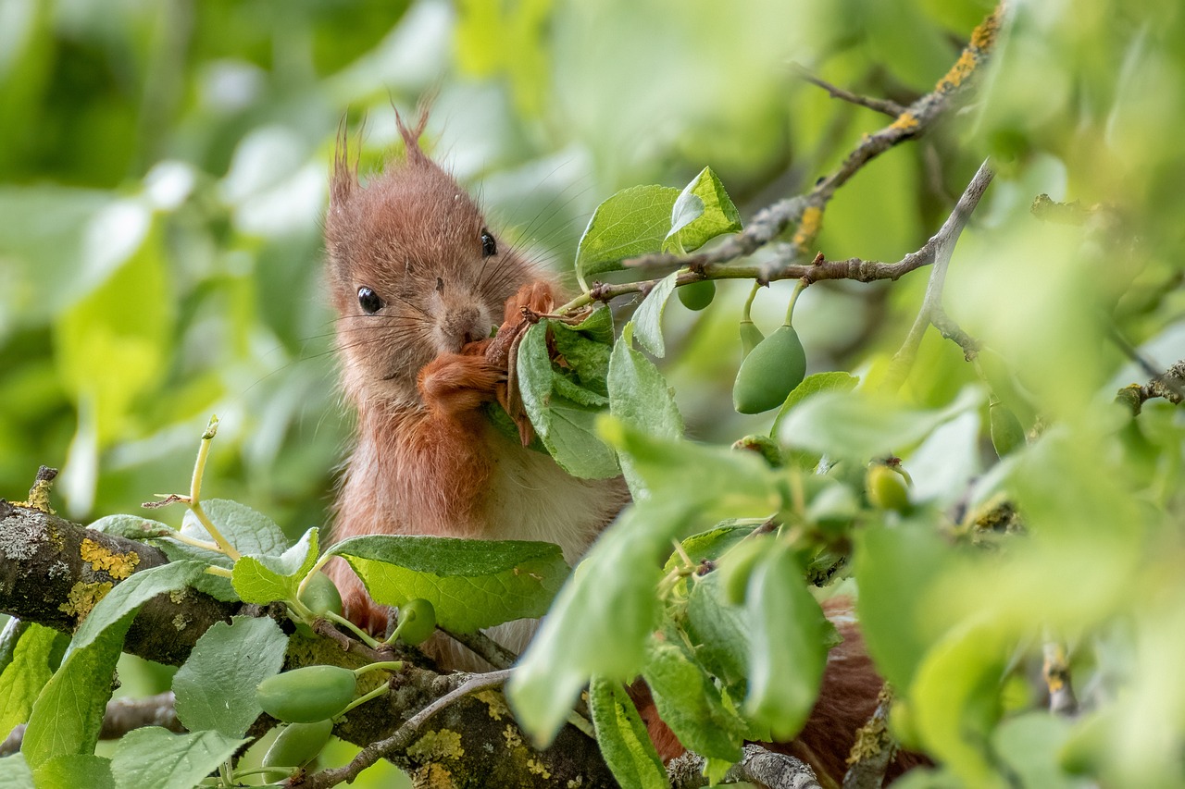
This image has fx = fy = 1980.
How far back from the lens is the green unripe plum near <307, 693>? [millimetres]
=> Around 457 mm.
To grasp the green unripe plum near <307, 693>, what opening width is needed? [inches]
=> Around 0.5 in.
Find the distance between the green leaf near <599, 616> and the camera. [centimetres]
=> Around 32.8 cm.
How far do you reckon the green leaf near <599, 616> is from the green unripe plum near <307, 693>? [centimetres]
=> Around 14.9 cm.
